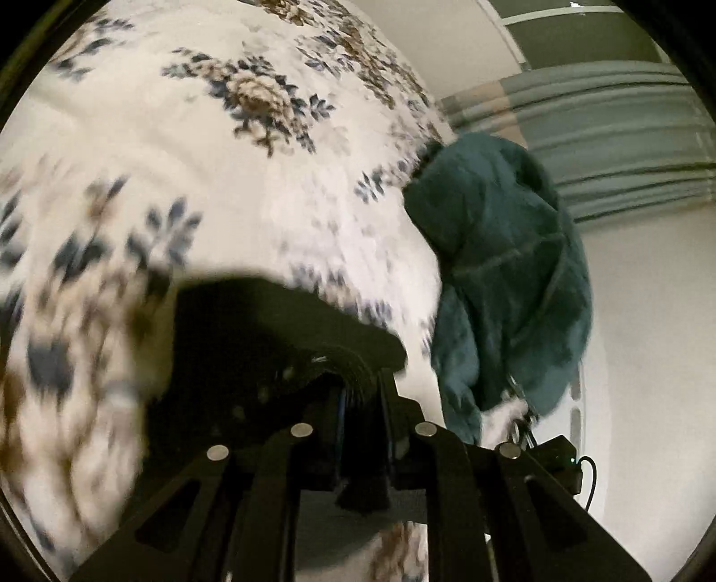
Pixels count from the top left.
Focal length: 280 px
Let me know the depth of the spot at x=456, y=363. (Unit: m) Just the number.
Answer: 0.507
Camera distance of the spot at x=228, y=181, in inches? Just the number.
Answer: 8.9
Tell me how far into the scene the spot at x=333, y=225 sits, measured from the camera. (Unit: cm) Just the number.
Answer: 34.0
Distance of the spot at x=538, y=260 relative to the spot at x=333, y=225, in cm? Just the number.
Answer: 53.0
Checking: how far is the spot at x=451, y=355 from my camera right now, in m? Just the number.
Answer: 0.497
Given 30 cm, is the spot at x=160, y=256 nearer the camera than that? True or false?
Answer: true
